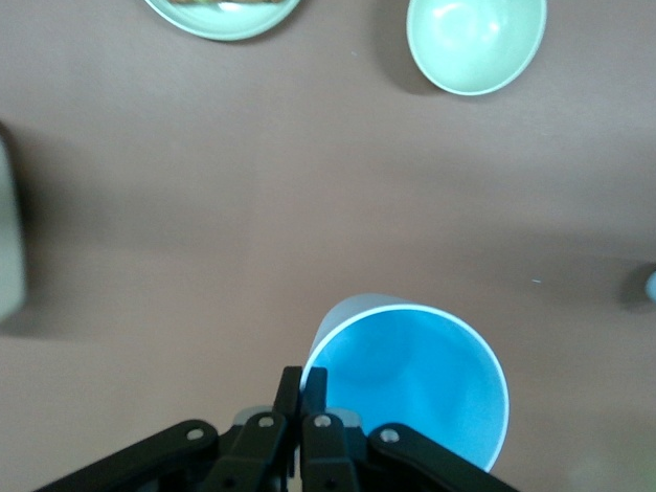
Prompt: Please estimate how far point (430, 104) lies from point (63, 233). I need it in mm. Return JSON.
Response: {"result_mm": 472}

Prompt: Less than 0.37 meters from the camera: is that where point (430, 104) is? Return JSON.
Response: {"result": false}

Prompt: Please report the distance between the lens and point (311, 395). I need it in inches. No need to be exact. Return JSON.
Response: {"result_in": 5}

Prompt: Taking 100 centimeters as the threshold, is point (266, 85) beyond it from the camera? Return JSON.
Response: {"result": false}

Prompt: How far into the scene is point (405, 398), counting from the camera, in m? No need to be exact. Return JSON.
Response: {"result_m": 0.21}

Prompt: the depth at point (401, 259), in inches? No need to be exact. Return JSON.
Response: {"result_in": 21}

